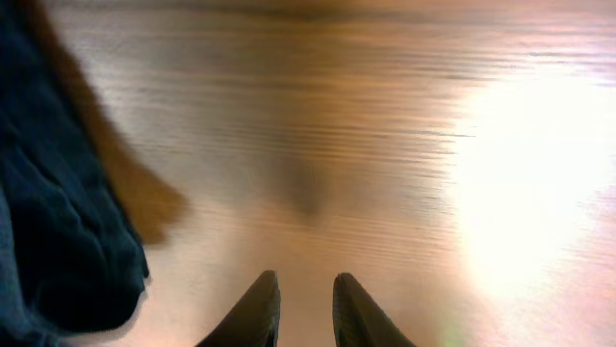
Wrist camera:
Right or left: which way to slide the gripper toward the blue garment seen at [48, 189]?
left

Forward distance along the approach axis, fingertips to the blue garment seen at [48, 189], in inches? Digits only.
1.1

